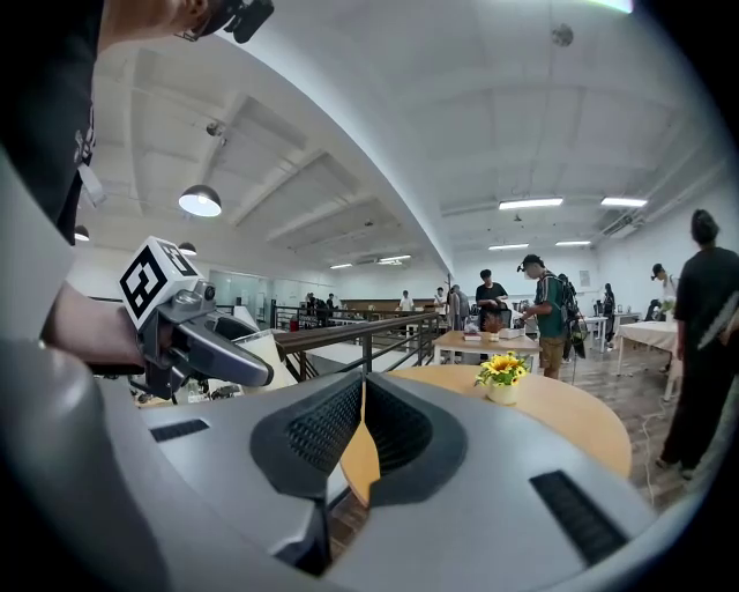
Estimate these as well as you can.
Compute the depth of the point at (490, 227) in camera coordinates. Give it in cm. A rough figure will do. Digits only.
454
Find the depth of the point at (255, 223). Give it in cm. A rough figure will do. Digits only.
503
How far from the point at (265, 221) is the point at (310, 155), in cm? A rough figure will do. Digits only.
327
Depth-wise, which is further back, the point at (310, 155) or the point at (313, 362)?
point at (313, 362)
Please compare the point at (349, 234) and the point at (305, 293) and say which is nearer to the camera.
point at (349, 234)
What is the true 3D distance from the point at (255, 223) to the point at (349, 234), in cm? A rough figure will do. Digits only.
318
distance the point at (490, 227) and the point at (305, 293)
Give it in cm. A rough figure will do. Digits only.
675
